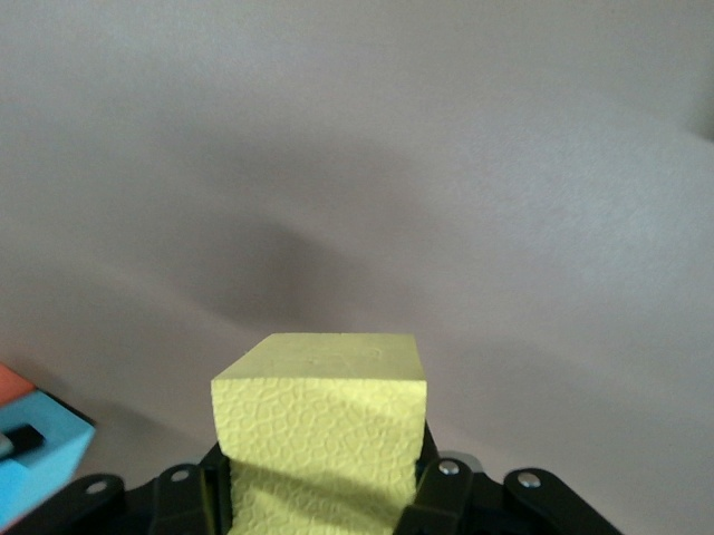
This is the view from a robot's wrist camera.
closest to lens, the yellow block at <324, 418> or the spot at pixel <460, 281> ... the yellow block at <324, 418>
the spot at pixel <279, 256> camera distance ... 0.31 m
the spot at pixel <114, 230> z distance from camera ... 0.32 m
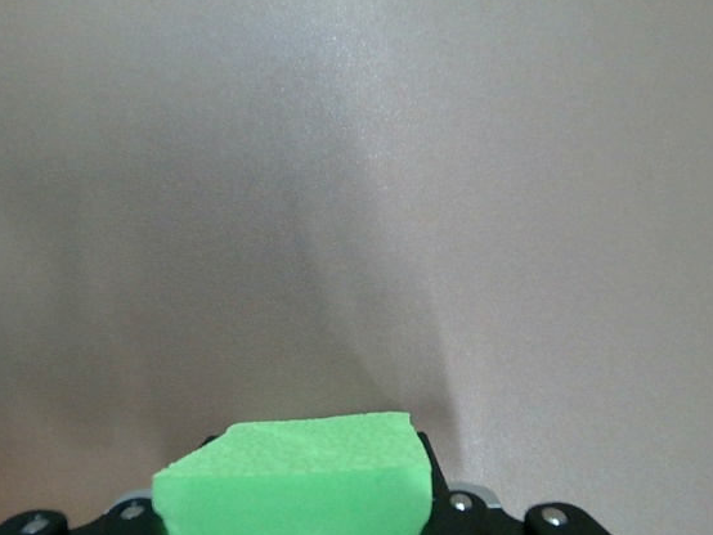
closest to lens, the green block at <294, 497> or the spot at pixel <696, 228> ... the green block at <294, 497>
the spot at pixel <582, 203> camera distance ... 0.18 m
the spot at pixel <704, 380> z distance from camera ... 0.17 m
